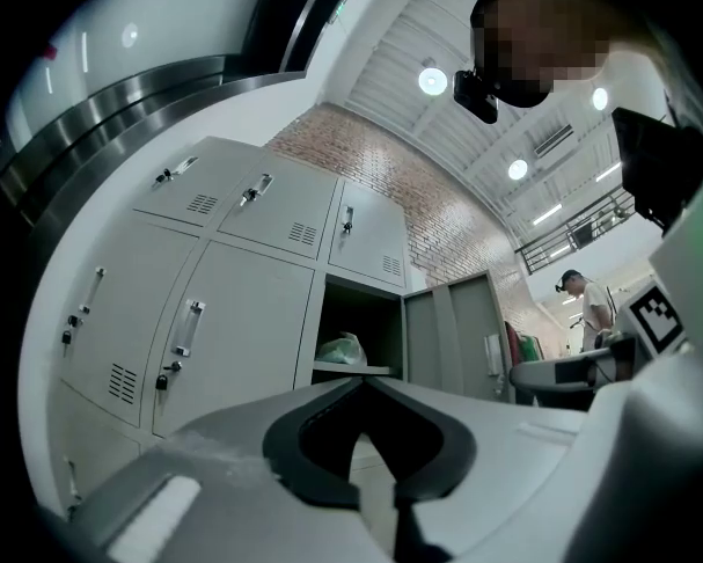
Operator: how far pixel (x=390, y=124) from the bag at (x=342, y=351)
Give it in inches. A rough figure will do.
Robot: ~164 in
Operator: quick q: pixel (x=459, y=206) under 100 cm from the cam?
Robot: no
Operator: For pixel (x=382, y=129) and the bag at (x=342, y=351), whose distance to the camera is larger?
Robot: pixel (x=382, y=129)
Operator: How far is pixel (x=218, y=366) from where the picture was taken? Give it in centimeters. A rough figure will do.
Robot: ~25 cm
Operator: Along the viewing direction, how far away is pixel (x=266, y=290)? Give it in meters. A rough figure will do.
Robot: ~0.36 m
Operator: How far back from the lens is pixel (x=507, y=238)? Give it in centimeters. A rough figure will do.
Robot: ~347 cm
